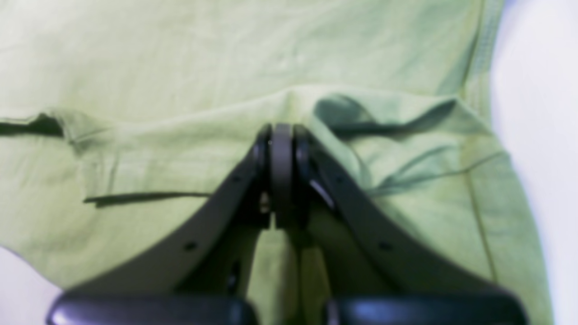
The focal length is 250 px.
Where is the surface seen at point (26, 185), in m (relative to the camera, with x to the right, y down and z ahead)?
(-0.155, 0.013, 0.143)

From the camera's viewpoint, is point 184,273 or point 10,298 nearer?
point 184,273

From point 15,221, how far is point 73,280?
0.171 feet

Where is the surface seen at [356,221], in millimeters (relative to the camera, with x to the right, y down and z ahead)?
(18, 15, 65)

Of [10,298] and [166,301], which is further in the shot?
[10,298]

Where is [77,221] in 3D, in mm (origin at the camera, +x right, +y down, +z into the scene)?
(-116, 32, 134)

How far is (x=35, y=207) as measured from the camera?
0.456ft

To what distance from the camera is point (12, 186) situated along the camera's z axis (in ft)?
0.473

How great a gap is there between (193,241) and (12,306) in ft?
0.560

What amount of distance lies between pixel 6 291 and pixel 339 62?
23.8 cm

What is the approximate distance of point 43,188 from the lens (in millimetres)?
142

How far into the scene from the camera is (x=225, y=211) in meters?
0.069

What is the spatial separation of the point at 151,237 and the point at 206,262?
0.313 feet

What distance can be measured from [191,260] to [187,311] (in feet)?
0.055

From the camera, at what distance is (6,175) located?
0.481ft

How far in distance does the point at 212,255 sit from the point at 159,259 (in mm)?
11

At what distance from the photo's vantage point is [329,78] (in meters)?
0.150

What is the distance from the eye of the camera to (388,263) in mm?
52

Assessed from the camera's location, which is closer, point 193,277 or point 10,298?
point 193,277

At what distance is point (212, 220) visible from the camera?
0.215 feet

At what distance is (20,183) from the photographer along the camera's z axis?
0.144m
